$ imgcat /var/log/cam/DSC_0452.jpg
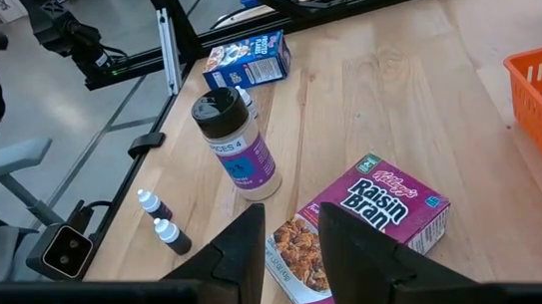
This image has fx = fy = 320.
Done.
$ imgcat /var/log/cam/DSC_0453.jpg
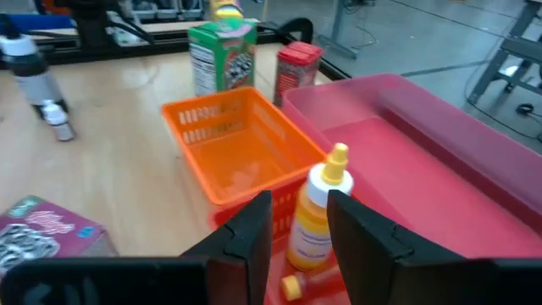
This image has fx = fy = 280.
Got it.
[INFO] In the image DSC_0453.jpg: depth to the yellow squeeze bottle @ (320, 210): 6.7 in
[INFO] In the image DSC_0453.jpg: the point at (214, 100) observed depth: 12.4 in
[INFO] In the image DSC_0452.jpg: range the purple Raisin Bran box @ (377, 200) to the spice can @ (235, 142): 4.8 in
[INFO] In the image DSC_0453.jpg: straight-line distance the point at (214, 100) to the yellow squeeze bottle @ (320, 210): 7.9 in
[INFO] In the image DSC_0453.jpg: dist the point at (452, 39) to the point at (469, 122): 161.8 in
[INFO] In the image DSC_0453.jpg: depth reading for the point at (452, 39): 138.4 in
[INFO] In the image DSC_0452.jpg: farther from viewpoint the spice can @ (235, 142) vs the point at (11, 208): the point at (11, 208)
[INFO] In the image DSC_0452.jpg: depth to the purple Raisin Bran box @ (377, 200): 9.1 in
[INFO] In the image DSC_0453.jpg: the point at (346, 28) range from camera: 138.4 in
